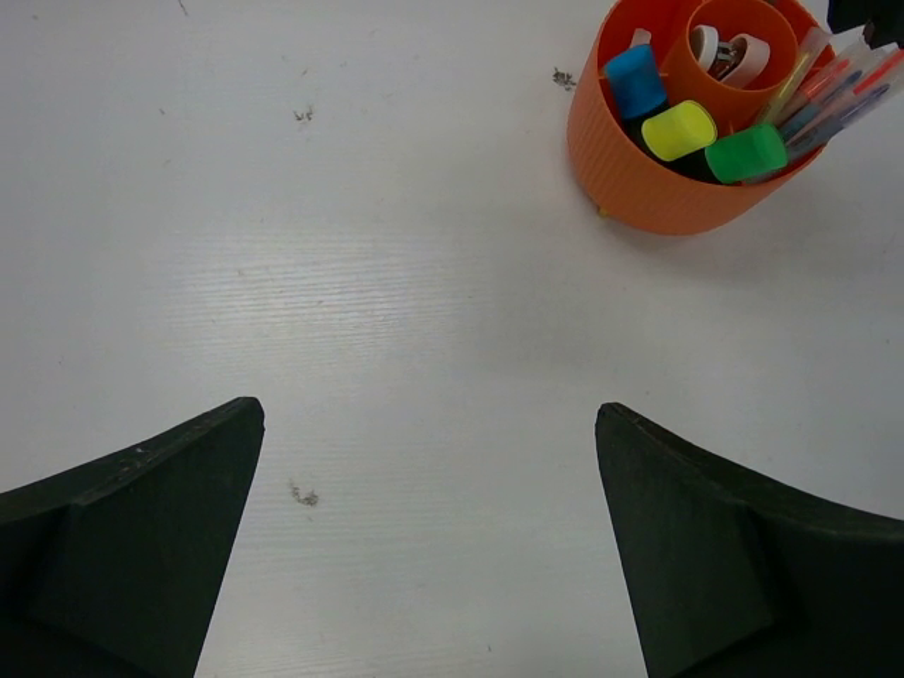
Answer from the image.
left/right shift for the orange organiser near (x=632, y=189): Right 11.9 centimeters
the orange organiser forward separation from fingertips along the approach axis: 20.8 centimeters
